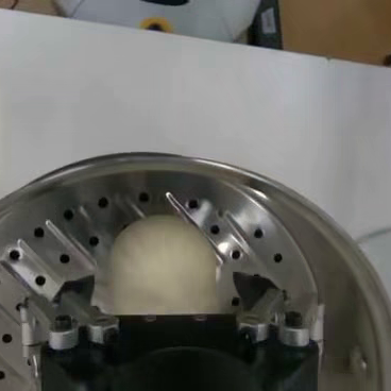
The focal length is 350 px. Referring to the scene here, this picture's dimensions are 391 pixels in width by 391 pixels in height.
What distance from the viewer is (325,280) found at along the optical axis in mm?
261

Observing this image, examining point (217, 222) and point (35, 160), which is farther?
point (35, 160)

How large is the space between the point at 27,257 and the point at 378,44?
1.37m

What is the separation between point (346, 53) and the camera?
48.16 inches

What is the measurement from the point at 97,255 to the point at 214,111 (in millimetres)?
232

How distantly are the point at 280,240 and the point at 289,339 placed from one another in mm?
121

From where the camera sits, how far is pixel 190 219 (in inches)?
9.81

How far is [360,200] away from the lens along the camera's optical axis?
1.512ft

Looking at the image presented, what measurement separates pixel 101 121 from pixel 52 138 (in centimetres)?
5.5

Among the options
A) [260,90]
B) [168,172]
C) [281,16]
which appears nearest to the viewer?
[168,172]

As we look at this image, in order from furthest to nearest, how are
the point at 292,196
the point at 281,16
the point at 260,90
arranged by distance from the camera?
the point at 281,16
the point at 260,90
the point at 292,196

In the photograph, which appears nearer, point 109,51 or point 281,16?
point 109,51

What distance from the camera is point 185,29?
0.85m

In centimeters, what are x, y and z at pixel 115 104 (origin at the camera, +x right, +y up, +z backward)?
(-8.7, 9.7, -37.0)

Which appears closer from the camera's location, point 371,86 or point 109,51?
point 109,51

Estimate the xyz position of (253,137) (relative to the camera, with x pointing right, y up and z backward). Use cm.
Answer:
(6.5, 6.6, -41.6)

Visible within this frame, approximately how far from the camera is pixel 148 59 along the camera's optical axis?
0.38 m

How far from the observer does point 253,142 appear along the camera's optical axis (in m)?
0.42

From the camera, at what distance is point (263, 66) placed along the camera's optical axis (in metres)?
0.41

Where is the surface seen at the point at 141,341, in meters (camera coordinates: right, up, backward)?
(-0.023, -0.062, -0.146)

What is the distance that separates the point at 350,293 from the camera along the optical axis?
0.749ft

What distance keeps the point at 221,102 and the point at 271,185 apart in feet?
0.80

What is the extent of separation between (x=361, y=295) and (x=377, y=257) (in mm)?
286
